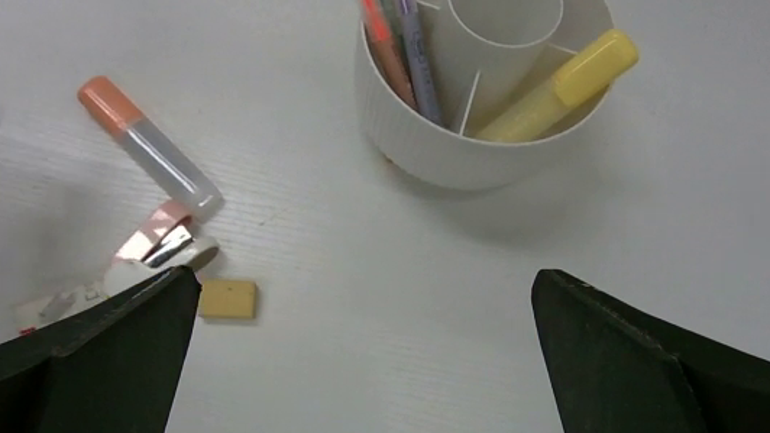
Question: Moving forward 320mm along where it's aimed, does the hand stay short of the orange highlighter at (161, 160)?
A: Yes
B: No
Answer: B: No

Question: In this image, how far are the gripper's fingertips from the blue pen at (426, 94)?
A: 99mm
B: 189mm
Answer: B: 189mm

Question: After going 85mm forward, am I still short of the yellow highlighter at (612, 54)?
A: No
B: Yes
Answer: B: Yes

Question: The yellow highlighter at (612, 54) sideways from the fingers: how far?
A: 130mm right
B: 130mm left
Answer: A: 130mm right

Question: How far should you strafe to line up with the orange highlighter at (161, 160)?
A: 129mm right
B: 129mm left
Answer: B: 129mm left

